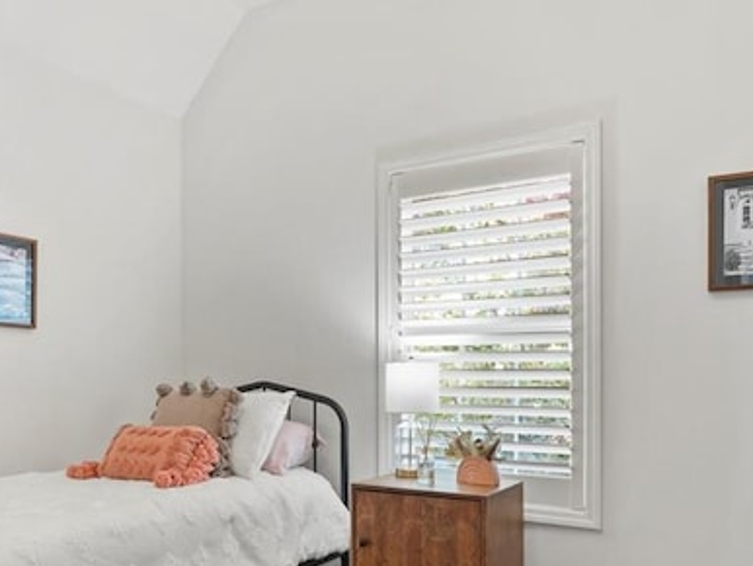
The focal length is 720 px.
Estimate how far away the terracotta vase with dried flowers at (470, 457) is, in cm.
285.9
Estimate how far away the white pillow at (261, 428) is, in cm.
316.0
